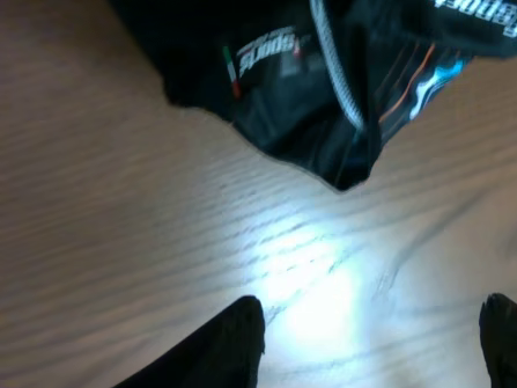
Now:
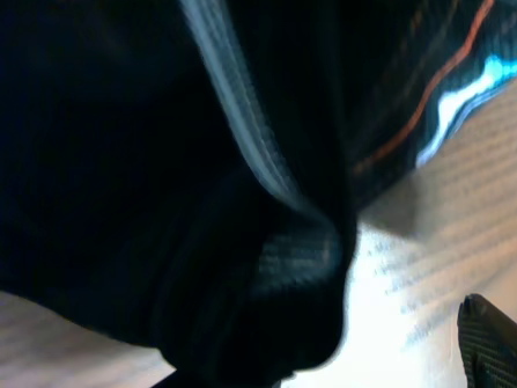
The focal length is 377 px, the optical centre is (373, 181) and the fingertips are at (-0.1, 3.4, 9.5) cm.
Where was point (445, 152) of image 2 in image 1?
[424, 113]
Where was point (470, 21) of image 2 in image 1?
[424, 55]
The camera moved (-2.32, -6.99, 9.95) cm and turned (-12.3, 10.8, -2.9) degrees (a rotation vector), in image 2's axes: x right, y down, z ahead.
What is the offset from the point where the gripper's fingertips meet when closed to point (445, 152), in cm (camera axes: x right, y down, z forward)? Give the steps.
In image 1: (424, 113)
Lens distortion: small
Without the rotation = (424, 113) rotated by (12.3, -10.8, 2.9) degrees = (359, 27)
Disparity in y = 27 - 152 = -125 px
Pixels from centre = 27 - 181 = -154 px
Depth = (focal length * move down - pixels from centre * move ahead) / disparity = (377 * (-6.99) - (-154) * 9.95) / (-125) = (-2635.23 - (-1532.3)) / (-125) = -1102.93 / (-125) = 8.8 cm
Right of the camera = (x - centre x) * depth / focal length = (445 - 373) * 8.8 / 377 = 1.7 cm
Down from the camera = (y - centre y) * depth / focal length = (152 - 181) * 8.8 / 377 = -0.7 cm
Offset = (right, down, depth) - fingertips = (1.7, -0.7, 8.8) - (-0.1, 3.4, 9.5) = (1.8, -4.1, -0.7) cm
Between the fingers? no
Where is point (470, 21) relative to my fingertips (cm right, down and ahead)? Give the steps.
In image 1: (424, 55)
Lens distortion: small
Without the rotation = (424, 55) rotated by (12.3, -10.8, 2.9) degrees = (363, -41)
Disparity in x = 363 - 470 = -107 px
Pixels from centre = 363 - 373 = -10 px
Depth = (focal length * move right - pixels from centre * move ahead) / disparity = (377 * (-2.32) - (-10) * 9.95) / (-107) = (-874.64 - (-99.5)) / (-107) = -775.14 / (-107) = 7.2 cm
Right of the camera = (x - centre x) * depth / focal length = (470 - 373) * 7.2 / 377 = 1.9 cm
Down from the camera = (y - centre y) * depth / focal length = (21 - 181) * 7.2 / 377 = -3.1 cm
Offset = (right, down, depth) - fingertips = (1.9, -3.1, 7.2) - (-0.1, 3.4, 9.5) = (2.0, -6.5, -2.3) cm
Between the fingers? no
